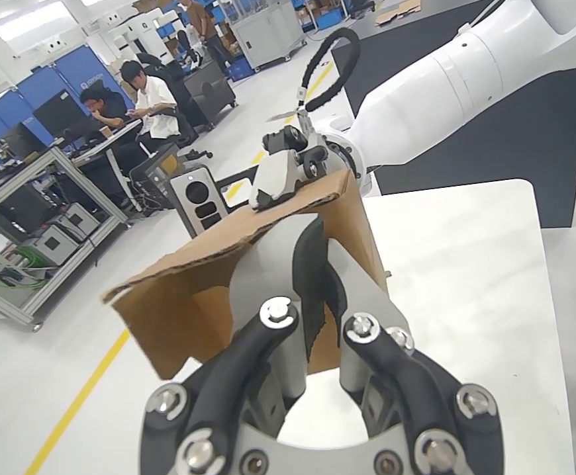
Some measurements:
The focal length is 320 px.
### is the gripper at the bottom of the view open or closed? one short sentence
the gripper looks nearly closed, with only a narrow gap between its fingers.

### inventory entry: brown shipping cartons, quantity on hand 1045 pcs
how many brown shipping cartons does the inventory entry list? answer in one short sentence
the entry lists 1045 pcs.

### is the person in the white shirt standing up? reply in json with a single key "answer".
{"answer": "no"}

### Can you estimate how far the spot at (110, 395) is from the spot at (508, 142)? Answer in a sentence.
I'd say 214cm.

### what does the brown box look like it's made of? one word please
cardboard

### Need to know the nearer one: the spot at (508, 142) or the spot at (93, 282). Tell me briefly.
Going with the spot at (508, 142).

